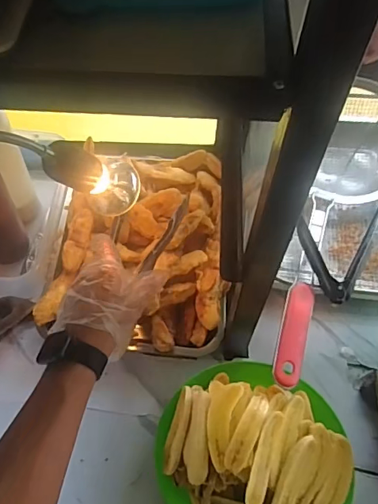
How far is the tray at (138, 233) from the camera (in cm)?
64.0
